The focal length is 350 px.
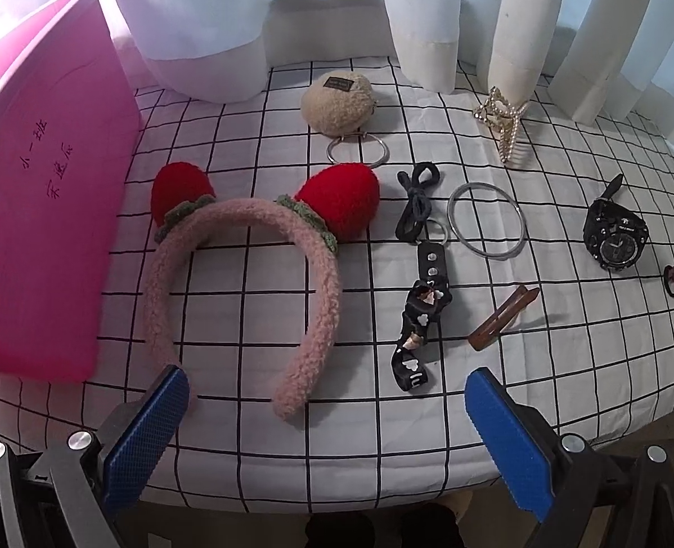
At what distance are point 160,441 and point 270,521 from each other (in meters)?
0.959

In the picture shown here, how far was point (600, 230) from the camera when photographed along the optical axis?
233 millimetres

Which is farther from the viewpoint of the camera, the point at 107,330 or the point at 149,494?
the point at 107,330

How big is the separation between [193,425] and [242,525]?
846 millimetres

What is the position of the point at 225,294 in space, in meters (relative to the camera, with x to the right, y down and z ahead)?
(-0.084, 0.016, 0.250)

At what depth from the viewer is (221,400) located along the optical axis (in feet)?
0.722

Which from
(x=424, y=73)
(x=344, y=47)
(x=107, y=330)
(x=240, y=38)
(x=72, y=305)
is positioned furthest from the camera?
(x=344, y=47)

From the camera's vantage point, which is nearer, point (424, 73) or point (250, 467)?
point (250, 467)

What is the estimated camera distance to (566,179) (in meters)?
0.293

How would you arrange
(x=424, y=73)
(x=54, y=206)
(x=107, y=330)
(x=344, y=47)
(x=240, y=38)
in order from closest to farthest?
1. (x=54, y=206)
2. (x=107, y=330)
3. (x=240, y=38)
4. (x=424, y=73)
5. (x=344, y=47)

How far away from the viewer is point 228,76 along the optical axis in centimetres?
30.2

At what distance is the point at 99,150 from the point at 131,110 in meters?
0.091

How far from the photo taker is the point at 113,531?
41 millimetres

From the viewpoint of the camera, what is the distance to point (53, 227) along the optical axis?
173 mm

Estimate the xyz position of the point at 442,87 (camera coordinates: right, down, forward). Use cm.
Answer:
(11.7, -20.4, 32.6)

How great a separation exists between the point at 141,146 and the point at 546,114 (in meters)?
0.470

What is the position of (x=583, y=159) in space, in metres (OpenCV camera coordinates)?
(0.283, -0.130, 0.305)

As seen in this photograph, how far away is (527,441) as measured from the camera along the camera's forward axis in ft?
0.226

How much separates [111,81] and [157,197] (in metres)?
0.137

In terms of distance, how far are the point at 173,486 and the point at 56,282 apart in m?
0.166

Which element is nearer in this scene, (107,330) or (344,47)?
(107,330)

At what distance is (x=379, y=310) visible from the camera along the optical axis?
245mm

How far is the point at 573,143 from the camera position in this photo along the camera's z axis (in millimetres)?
314
